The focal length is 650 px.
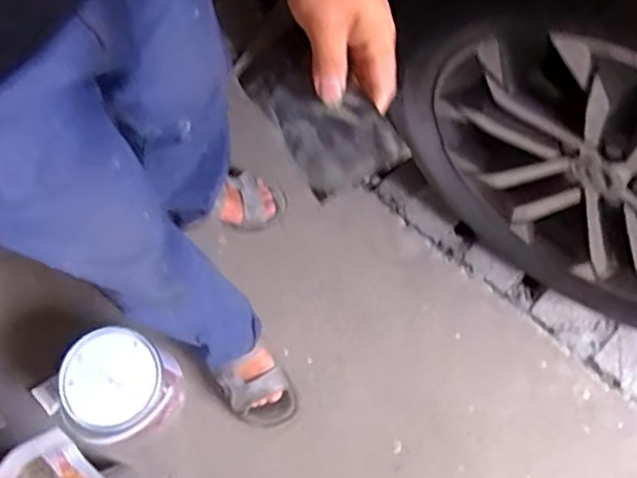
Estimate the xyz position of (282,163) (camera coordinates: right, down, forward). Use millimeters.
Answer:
(-68, -143, 1235)

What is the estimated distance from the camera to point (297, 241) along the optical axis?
1.220m

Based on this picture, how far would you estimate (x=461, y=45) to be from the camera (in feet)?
2.551

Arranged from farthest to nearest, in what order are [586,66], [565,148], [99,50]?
[565,148]
[586,66]
[99,50]

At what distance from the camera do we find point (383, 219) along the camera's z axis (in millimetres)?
1281

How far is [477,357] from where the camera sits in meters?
1.155

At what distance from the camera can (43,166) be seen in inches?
22.70

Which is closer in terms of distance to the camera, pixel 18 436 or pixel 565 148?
pixel 565 148

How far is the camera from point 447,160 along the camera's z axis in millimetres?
1101

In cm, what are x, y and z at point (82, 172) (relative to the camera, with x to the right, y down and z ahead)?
(-22.5, -6.3, 62.3)

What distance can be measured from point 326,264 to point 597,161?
0.519 meters

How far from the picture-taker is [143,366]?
101.1cm

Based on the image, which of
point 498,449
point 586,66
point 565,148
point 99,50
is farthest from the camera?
point 498,449

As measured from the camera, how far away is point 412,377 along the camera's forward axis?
1.153m

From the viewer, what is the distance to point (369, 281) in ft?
3.985

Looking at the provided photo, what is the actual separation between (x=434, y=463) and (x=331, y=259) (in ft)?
1.316

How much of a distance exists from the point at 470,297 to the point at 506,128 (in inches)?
14.98

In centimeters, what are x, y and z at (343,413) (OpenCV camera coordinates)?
(4.3, 30.4, 114.3)

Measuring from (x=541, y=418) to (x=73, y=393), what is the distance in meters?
0.767

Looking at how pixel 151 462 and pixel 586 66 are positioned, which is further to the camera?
pixel 151 462

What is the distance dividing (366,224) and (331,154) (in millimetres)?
802

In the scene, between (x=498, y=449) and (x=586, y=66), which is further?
(x=498, y=449)

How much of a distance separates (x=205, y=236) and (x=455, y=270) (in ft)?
1.559
